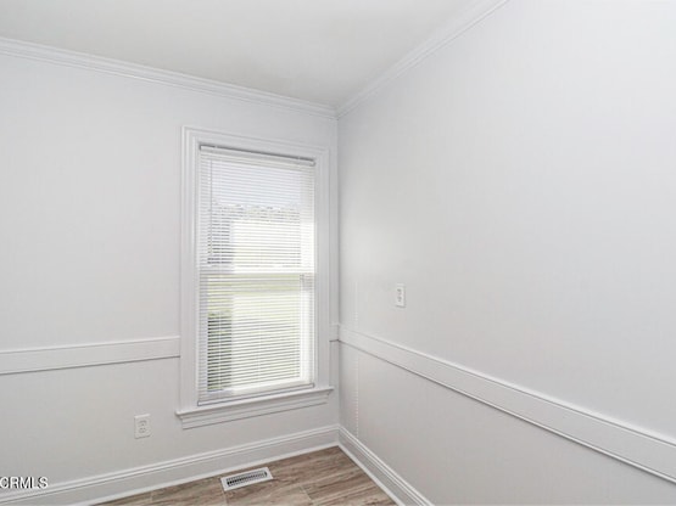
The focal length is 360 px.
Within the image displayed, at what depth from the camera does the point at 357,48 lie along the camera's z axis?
6.49ft

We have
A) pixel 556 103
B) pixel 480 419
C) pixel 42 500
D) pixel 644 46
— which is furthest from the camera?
pixel 42 500

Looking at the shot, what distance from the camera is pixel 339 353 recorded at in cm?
276

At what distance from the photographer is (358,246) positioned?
2.52m

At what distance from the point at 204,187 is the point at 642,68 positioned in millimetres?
2195

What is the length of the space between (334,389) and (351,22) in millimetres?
2372

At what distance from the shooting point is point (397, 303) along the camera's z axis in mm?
2123

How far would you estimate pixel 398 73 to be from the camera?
213 centimetres

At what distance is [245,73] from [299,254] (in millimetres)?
1241

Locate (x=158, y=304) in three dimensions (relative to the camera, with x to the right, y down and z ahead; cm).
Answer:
(-111, 32, 221)

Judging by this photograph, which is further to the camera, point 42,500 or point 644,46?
point 42,500

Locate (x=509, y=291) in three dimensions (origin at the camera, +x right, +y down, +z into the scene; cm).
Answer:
(69, 16, 149)

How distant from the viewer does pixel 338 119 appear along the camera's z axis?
2.79m

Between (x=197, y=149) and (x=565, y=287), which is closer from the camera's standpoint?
(x=565, y=287)

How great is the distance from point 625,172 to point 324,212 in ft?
6.11

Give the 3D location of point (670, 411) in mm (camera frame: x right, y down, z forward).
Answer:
(928, 444, 1039)

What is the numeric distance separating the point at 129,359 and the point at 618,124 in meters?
2.54

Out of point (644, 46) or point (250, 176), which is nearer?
point (644, 46)

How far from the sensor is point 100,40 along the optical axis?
74.7 inches

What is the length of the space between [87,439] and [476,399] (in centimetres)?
212

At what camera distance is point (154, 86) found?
87.6 inches

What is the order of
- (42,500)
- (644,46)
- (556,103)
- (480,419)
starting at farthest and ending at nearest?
(42,500), (480,419), (556,103), (644,46)

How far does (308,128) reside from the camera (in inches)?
106
